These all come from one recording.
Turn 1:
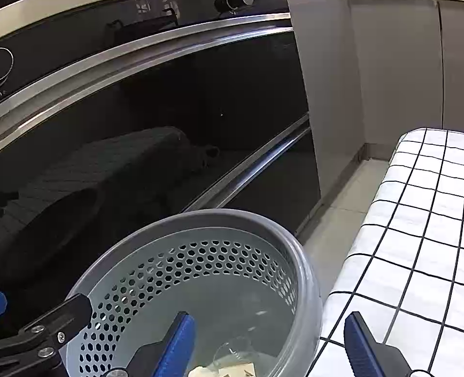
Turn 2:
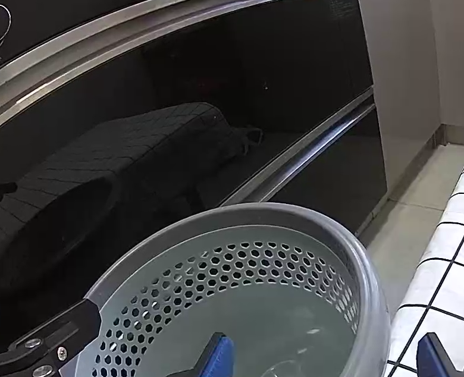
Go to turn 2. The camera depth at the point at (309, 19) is 59.0 cm.
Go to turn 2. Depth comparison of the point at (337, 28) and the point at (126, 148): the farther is the point at (337, 28).
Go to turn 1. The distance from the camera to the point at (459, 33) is 74.6 cm.
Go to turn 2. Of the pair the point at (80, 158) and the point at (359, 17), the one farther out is the point at (359, 17).
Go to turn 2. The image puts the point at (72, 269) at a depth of 38.4 cm.
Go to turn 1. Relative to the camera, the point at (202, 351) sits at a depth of 41.9 cm.
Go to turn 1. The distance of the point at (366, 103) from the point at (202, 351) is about 114.7 cm.
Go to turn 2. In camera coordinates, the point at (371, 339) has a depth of 17.6 cm.
